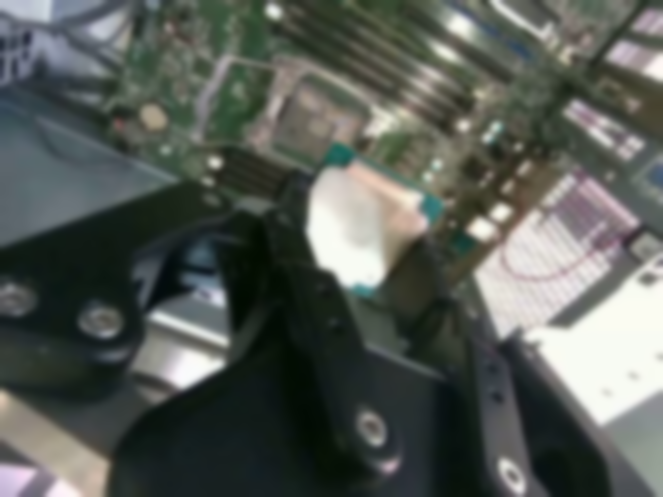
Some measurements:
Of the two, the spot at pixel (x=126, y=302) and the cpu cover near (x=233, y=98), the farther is the cpu cover near (x=233, y=98).
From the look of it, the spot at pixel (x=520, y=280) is 0.29 m from the camera.
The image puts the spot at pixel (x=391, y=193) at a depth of 0.14 m.
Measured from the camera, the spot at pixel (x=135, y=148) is 0.32 m away.
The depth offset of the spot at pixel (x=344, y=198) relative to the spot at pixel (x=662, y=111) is -0.06 m.
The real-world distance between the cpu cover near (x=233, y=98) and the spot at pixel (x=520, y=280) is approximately 0.24 m.
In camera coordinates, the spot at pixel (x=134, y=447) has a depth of 0.05 m.
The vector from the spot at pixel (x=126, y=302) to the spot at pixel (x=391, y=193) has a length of 0.10 m.
